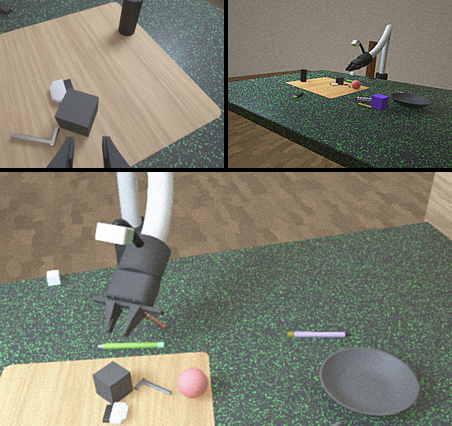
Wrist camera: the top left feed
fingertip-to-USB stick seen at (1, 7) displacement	Left by 167 mm, up by 83 mm and forward by 269 mm
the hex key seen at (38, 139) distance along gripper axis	49 mm
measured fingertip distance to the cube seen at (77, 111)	52 mm
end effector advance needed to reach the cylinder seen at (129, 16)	187 mm
